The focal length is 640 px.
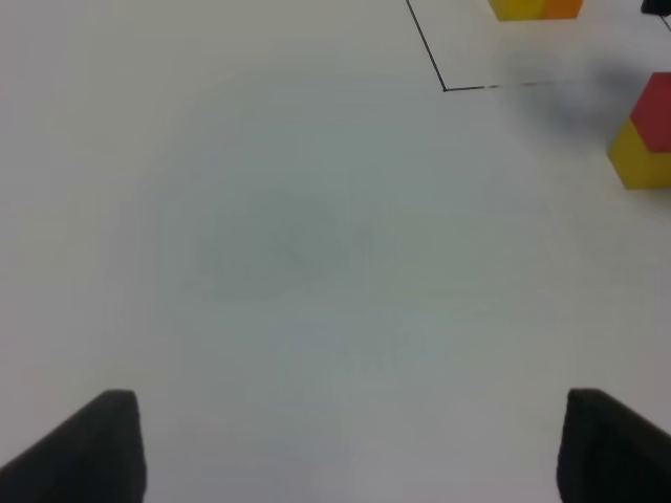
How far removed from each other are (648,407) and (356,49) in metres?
0.346

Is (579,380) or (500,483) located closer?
(500,483)

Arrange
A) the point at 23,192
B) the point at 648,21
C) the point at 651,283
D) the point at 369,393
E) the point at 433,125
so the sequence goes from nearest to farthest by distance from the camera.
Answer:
the point at 369,393 < the point at 651,283 < the point at 23,192 < the point at 433,125 < the point at 648,21

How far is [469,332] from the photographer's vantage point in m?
0.380

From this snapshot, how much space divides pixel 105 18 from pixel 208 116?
15.6cm

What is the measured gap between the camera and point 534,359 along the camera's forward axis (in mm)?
371

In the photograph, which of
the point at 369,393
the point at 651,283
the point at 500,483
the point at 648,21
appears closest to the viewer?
the point at 500,483

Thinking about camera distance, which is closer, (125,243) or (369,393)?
(369,393)

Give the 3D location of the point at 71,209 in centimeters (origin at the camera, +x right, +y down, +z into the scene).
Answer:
(-17.5, -2.6, 42.9)

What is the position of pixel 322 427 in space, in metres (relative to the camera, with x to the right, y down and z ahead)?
(-0.006, 0.097, 0.345)

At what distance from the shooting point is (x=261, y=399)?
35.3 centimetres

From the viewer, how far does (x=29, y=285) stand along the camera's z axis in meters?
0.393

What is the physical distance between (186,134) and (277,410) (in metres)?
0.225

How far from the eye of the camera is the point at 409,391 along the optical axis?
35.8 cm

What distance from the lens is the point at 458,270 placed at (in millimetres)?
406

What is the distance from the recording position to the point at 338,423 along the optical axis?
346 mm

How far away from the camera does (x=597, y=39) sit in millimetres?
550

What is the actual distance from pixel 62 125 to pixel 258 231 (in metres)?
0.179

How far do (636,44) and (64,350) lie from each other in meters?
0.505

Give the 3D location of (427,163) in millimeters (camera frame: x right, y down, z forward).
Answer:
(67, -60, 459)

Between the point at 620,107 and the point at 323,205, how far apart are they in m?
0.252

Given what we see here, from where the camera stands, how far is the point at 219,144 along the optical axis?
46.7cm
